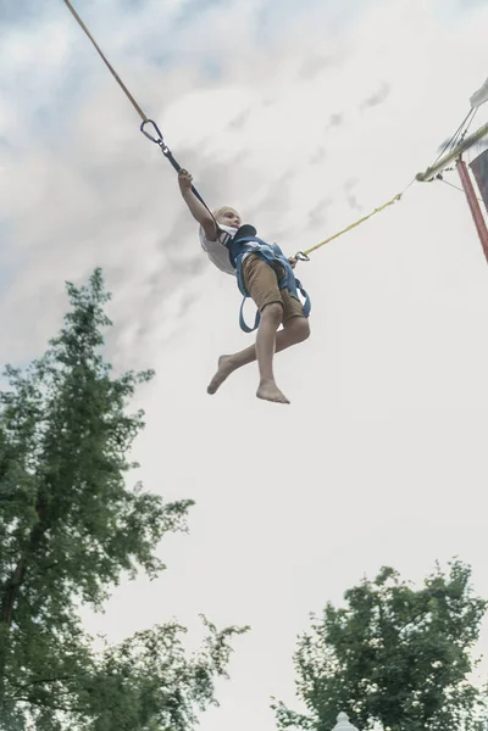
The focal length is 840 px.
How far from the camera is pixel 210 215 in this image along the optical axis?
491cm

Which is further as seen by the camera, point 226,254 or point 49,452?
point 49,452

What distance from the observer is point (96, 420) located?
19.8m

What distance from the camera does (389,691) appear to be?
27578 millimetres

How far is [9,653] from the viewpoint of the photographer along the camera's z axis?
57.7 feet

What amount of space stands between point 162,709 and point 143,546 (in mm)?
3902

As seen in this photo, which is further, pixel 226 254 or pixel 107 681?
pixel 107 681

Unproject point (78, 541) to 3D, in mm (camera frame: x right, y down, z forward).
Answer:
(-3718, 3965, 18969)

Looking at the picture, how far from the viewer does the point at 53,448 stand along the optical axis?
19734 mm

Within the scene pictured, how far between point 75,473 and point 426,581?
51.6ft

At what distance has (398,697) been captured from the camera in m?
27.1

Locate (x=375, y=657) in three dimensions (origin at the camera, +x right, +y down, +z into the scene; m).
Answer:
(4.41, 9.82, 28.36)

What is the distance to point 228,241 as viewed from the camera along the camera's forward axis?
5.00m

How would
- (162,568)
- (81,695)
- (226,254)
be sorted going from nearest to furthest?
(226,254) → (81,695) → (162,568)

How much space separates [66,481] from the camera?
63.9 feet

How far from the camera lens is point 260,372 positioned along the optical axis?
4738mm

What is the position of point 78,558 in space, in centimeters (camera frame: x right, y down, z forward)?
(-369, 432, 1884)

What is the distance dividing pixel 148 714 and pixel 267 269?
636 inches

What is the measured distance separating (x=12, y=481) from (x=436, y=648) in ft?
54.4

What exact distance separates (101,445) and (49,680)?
527 centimetres

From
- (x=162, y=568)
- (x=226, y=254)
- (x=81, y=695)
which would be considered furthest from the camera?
(x=162, y=568)

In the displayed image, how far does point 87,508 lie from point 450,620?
51.9 ft

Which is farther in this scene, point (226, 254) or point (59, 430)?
point (59, 430)
